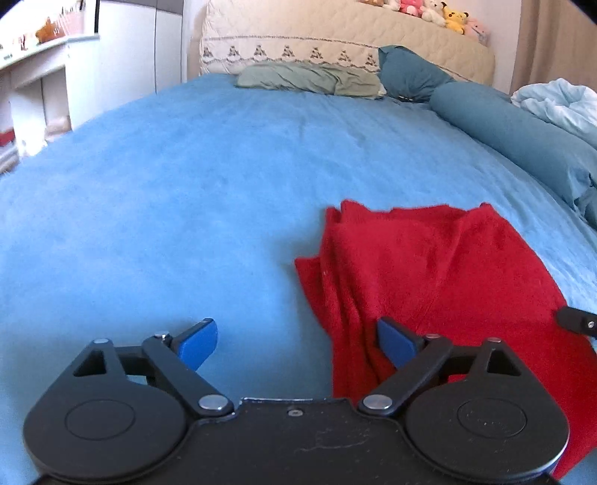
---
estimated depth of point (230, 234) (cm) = 22.3
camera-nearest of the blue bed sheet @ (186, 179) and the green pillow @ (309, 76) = blue bed sheet
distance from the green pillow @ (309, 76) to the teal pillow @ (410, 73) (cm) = 61.0
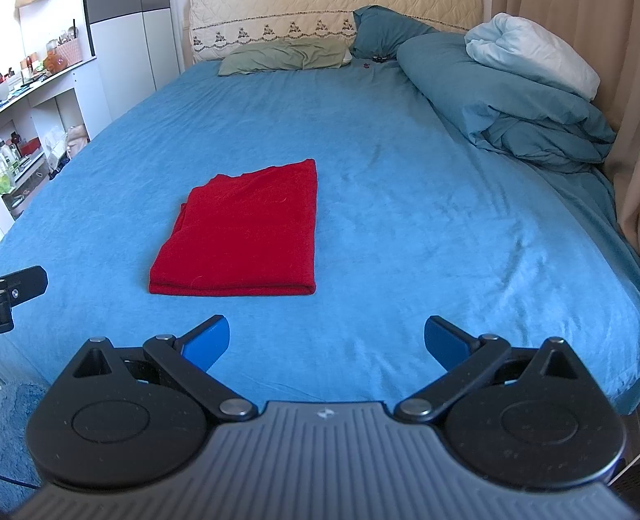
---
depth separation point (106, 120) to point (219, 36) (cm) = 45.0
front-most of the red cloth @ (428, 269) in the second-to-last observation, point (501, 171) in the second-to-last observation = red cloth @ (428, 269) in the second-to-last observation
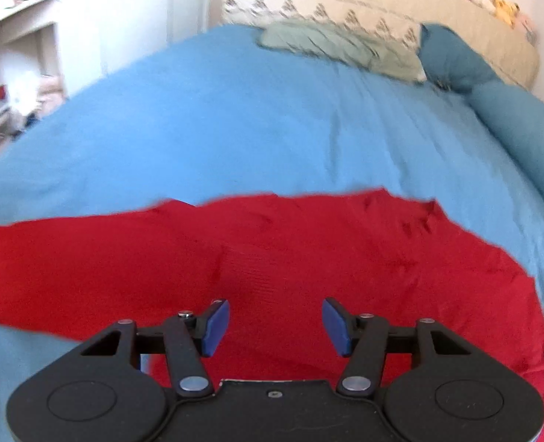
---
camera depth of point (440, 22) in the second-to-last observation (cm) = 135.1
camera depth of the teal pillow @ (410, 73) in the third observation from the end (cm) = 114.7
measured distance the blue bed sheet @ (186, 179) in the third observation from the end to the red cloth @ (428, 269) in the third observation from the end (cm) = 26.5
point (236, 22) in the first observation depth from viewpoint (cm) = 112.6
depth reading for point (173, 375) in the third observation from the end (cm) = 7.1
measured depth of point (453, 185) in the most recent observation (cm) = 39.7
